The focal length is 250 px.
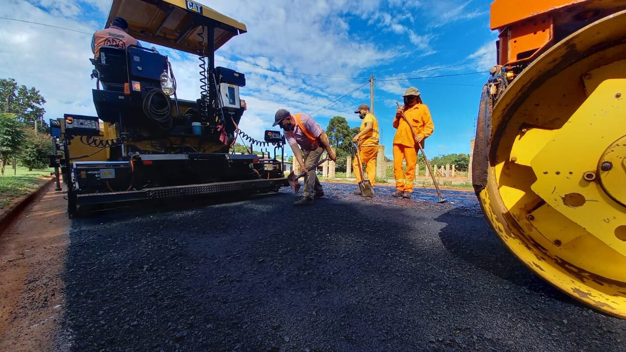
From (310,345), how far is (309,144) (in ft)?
11.3

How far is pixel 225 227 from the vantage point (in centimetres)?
269

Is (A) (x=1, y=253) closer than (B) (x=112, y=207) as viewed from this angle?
Yes

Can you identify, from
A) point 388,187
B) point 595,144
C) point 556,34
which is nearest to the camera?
point 595,144

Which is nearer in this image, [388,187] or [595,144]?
[595,144]

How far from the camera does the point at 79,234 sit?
2605mm

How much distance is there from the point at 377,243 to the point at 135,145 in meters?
3.88

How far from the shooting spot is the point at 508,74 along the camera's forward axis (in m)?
1.30

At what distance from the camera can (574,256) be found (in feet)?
3.76

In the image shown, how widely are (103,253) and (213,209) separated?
158 cm

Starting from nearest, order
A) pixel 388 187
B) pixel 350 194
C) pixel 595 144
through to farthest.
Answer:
pixel 595 144 → pixel 350 194 → pixel 388 187

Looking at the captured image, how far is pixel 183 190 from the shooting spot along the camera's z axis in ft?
11.6

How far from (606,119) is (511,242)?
65cm

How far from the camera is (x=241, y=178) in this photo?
4.66 meters

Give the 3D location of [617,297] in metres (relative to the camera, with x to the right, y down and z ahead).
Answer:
(1.25, 0.50, 1.01)

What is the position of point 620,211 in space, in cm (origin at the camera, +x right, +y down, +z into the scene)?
(127, 15, 102)

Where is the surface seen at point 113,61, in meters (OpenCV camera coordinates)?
(-2.87, -1.65, 3.55)

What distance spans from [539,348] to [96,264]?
266 cm

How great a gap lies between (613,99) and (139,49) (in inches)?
191

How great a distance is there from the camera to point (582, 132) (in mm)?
1079

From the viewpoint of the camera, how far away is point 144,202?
12.1 feet

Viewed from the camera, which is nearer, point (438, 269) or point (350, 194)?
point (438, 269)

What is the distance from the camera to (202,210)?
3590 mm
